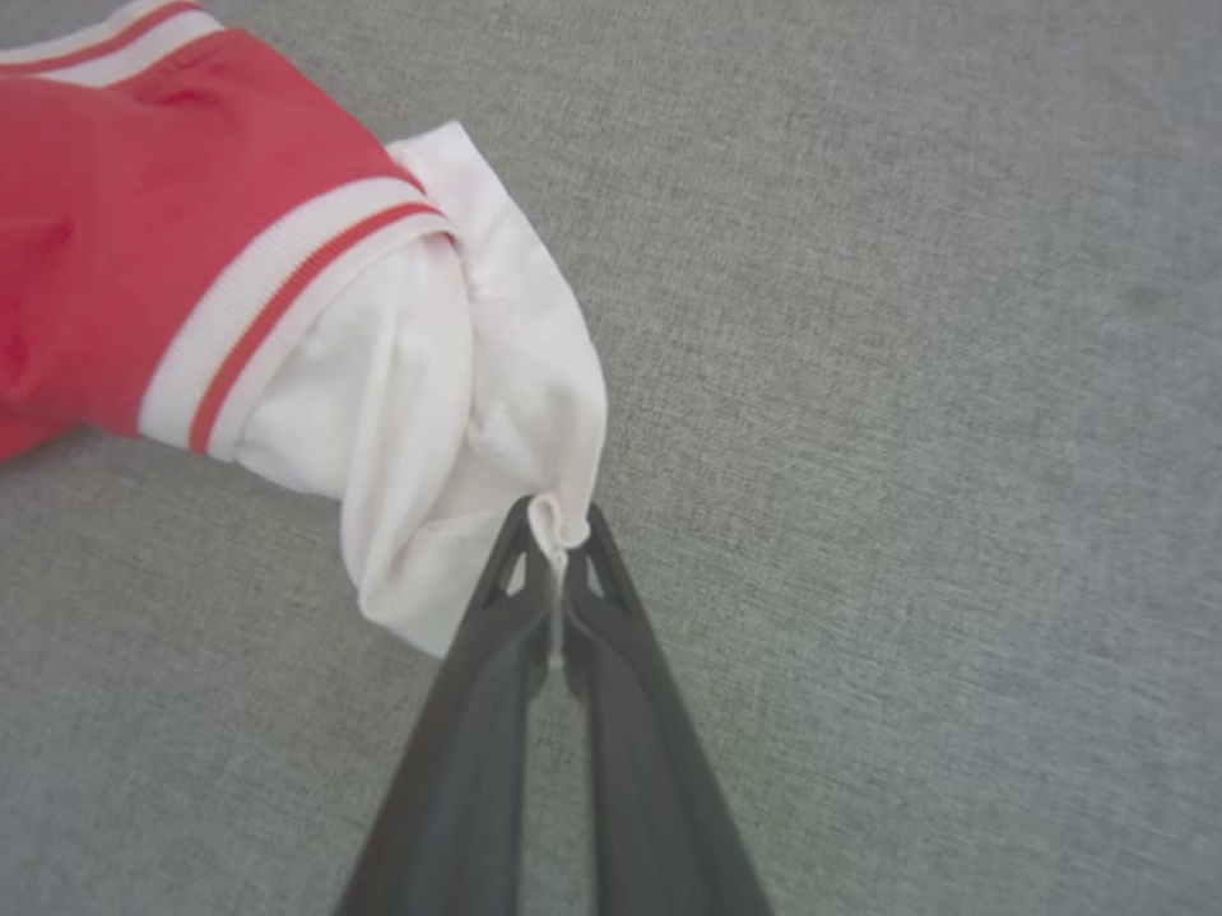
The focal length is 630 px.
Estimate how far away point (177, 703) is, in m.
0.13
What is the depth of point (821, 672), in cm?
12.0
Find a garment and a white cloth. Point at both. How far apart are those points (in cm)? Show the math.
Garment: at (79, 229), depth: about 11.4 cm
White cloth: at (431, 410), depth: about 11.2 cm
Offset in the image plane: about 7.4 cm
Depth offset = 11.4 - 11.2 = 0.2 cm
Straight-line distance = sqrt(offset in the image plane^2 + depth offset^2) = sqrt(7.4^2 + 0.2^2) = 7.4 cm
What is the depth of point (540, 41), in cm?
15.8
